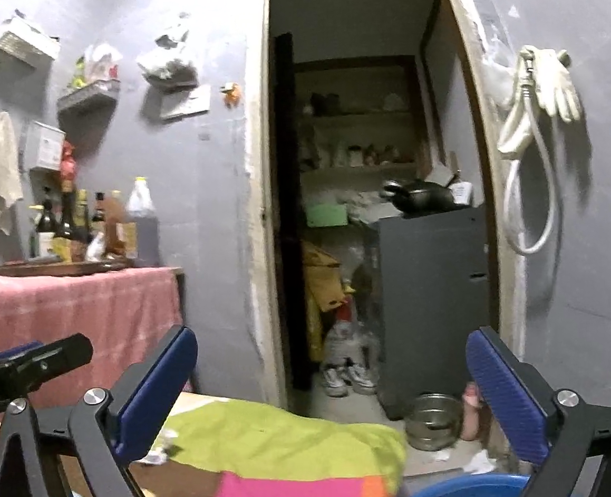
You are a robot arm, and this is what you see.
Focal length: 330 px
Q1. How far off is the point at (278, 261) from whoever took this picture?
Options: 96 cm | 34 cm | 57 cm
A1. 96 cm

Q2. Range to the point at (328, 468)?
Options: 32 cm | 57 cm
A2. 32 cm

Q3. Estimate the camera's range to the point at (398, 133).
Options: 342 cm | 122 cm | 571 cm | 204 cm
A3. 204 cm

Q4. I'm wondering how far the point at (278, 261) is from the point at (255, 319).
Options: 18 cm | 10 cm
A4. 18 cm

